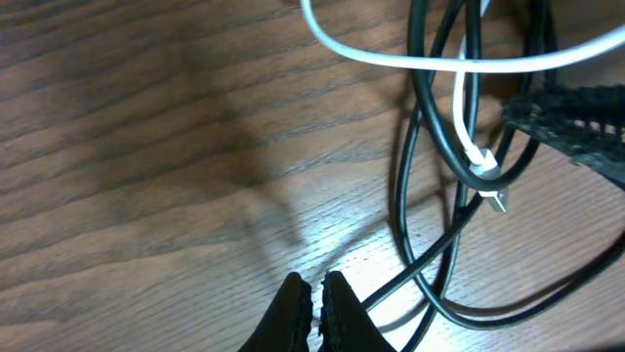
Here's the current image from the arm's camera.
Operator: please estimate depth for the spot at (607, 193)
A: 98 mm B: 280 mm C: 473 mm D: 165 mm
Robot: D
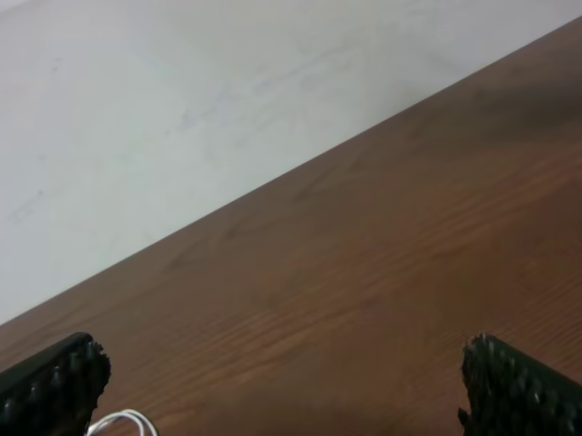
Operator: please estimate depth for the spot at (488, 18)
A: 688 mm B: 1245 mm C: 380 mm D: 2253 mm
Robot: A
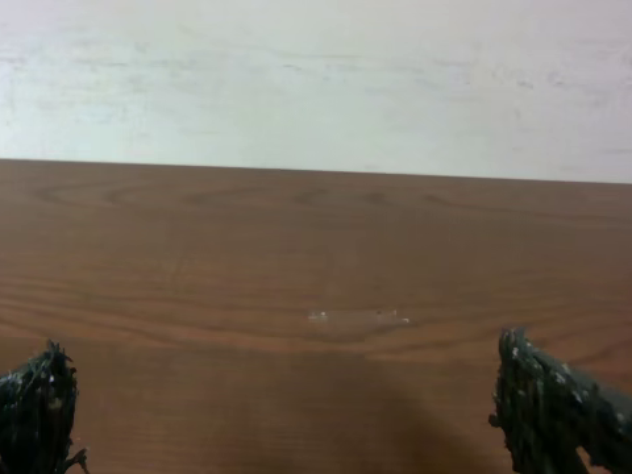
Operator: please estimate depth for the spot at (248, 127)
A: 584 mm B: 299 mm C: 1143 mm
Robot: A
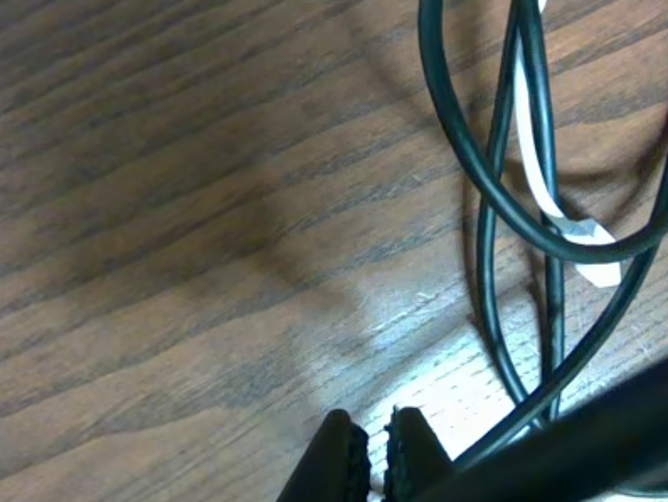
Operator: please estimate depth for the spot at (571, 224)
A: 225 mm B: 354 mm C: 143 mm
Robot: C
